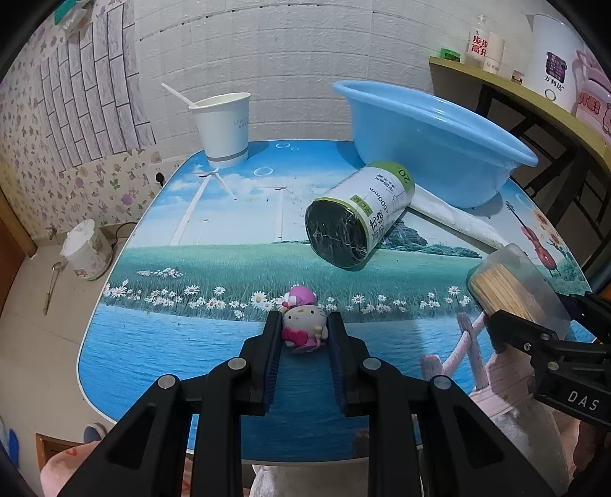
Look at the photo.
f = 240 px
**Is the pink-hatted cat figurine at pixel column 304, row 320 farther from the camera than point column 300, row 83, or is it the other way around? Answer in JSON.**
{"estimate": "point column 300, row 83"}

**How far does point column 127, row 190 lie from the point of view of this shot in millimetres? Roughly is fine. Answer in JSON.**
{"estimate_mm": 750}

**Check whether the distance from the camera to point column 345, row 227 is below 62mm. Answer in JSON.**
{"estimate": false}

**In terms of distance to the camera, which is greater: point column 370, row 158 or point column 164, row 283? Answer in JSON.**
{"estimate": "point column 370, row 158"}

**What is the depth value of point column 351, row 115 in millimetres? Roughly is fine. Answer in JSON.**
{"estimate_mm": 216}

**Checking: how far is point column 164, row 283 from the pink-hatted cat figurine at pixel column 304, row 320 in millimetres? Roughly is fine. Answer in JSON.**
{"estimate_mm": 109}

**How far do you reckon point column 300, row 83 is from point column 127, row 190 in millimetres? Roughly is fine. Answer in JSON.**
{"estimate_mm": 791}

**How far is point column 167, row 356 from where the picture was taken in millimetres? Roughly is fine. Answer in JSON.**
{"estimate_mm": 113}

